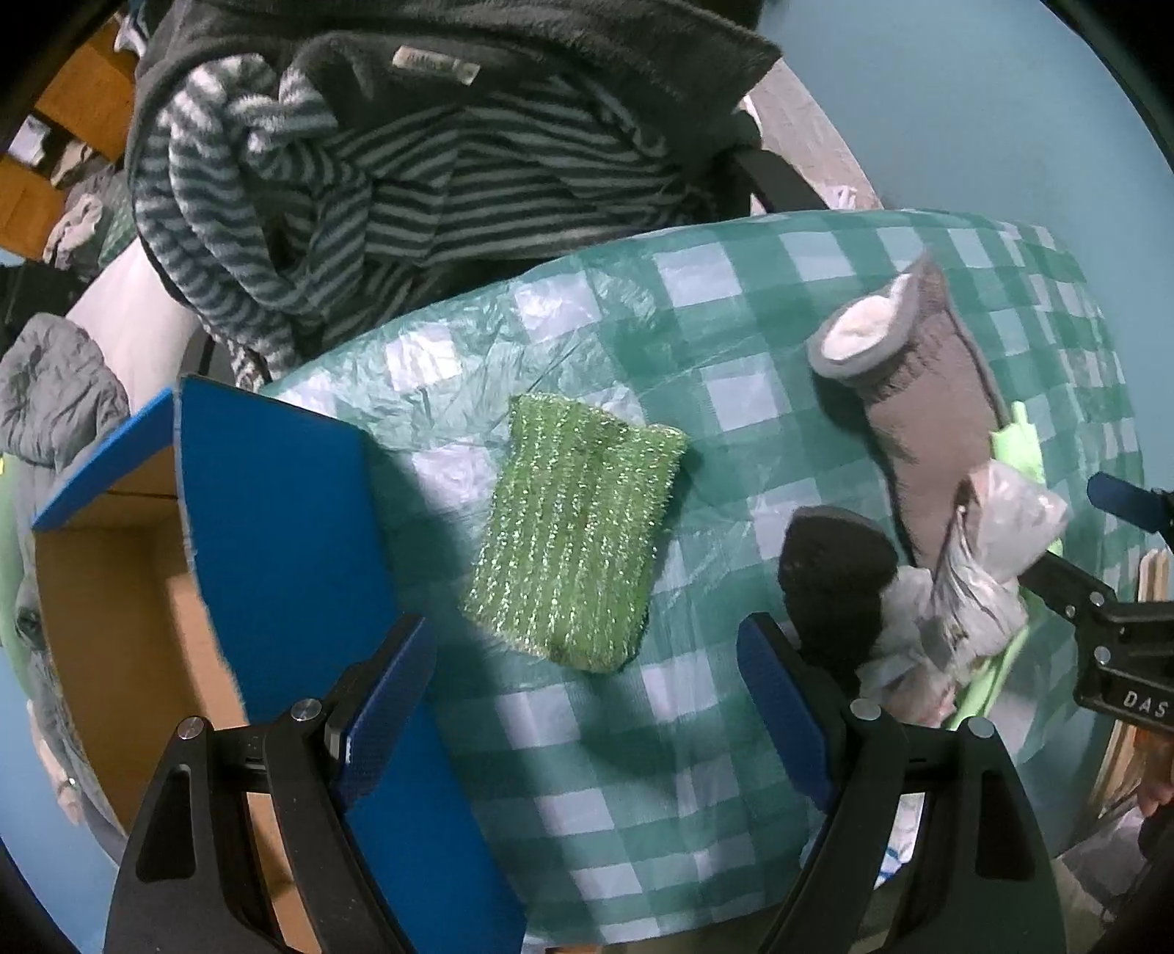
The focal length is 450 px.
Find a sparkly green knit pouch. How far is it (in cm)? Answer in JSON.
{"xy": [580, 536], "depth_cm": 17.6}
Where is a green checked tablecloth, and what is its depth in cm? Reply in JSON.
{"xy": [661, 793], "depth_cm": 18.4}
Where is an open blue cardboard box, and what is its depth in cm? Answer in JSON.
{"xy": [287, 558], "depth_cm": 12.4}
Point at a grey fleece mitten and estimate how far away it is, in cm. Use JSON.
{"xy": [932, 419], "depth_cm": 13.4}
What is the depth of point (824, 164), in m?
0.547
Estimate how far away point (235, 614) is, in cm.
9.3
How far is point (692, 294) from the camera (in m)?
0.191
